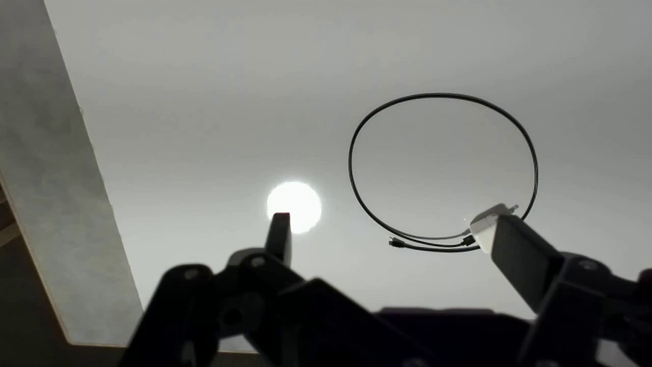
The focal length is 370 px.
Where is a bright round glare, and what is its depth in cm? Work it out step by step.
Position in the image: (300, 201)
Edge pixels: (271, 191), (320, 219)
Size in the image = √((320 − 271)² + (219 − 191)²) = 56 px
Real size ≈ 8.8 cm
Depth = focal length × real size / size in the image = 370 × 8.8 / 56 = 58.1 cm
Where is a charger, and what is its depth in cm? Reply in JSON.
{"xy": [437, 95], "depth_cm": 48.3}
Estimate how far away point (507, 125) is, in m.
0.50
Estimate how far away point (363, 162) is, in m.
0.53
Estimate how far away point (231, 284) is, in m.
0.11
